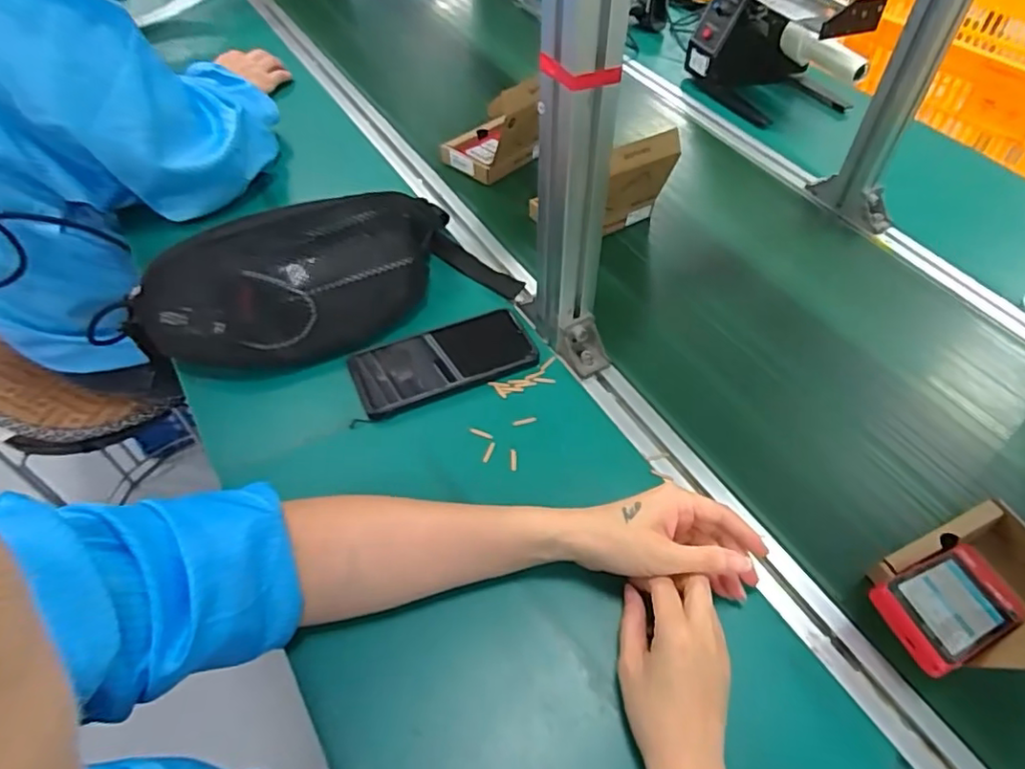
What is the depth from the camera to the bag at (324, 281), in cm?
55.7
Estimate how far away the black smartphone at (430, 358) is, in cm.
55.5
